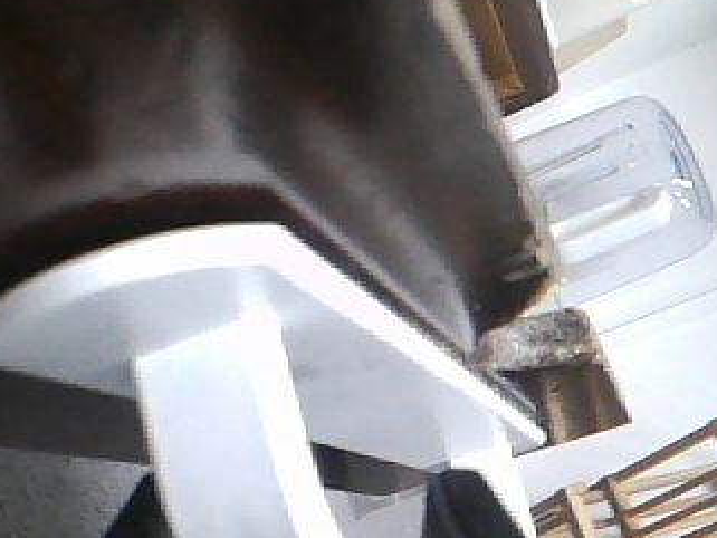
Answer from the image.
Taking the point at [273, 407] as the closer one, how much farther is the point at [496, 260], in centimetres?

about 5.8 centimeters

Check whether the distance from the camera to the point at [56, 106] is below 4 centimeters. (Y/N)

N

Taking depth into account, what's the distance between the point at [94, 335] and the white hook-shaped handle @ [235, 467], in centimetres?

about 1.6 centimeters

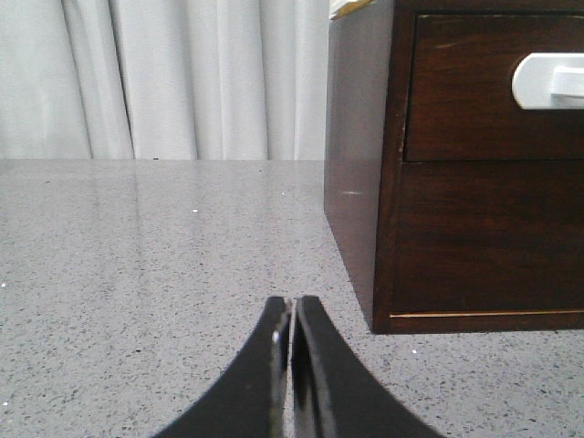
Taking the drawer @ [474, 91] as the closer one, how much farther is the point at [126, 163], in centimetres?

about 48.2 centimeters

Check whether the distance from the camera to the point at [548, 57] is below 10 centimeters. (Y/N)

N

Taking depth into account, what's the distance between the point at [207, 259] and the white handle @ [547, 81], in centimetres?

about 28.7 centimeters

